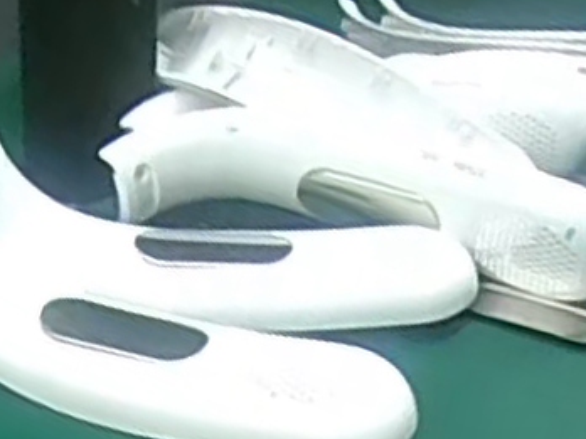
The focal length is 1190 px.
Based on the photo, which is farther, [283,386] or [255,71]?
[255,71]

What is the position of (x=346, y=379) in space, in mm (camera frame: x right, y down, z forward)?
(17, 51, 381)

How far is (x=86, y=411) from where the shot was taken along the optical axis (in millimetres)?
386

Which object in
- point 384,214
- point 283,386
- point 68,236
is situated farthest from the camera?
point 384,214

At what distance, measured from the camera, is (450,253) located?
1.513 ft

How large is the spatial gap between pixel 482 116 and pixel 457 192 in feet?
0.204

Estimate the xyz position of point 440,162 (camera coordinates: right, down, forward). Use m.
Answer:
(0.057, -0.022, 0.465)

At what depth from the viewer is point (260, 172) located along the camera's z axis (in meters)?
0.493

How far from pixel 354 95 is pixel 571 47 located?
13.9cm

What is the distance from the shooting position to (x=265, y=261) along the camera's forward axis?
44.5 cm

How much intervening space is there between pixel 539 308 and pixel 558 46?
0.161 metres

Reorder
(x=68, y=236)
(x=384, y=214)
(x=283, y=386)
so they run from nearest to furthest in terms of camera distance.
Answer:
(x=283, y=386)
(x=68, y=236)
(x=384, y=214)

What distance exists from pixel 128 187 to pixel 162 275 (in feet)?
0.193

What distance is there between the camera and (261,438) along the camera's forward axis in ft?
1.197

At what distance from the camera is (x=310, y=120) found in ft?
1.601

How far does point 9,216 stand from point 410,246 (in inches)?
6.07

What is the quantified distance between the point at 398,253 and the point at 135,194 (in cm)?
10.8

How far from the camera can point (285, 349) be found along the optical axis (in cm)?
39.3

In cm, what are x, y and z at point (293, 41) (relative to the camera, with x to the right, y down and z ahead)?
(0.0, -7.8, 52.1)

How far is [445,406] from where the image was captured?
0.402 m

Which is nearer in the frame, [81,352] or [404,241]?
[81,352]

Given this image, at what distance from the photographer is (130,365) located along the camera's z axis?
388 mm

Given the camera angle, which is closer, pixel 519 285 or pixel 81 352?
pixel 81 352
